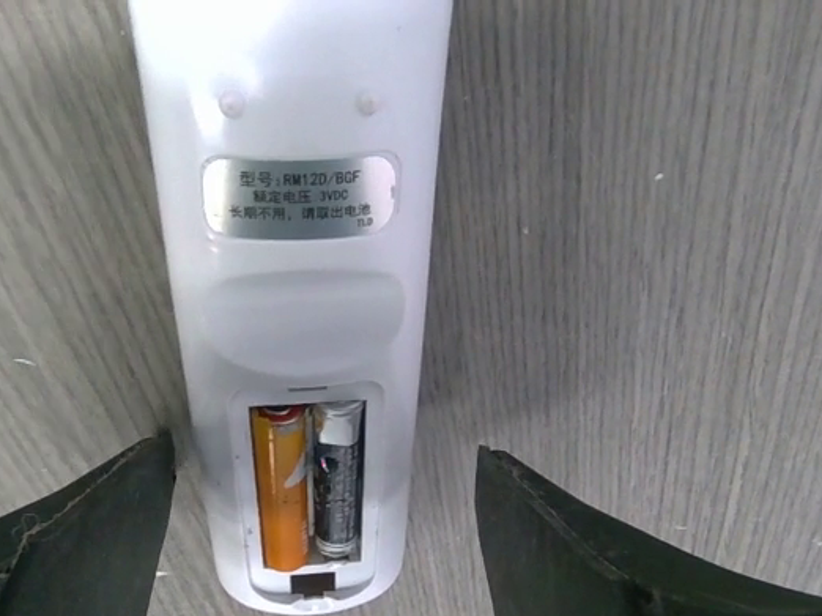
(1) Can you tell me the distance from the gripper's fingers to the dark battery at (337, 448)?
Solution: 26 mm in a straight line.
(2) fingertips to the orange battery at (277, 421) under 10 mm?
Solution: no
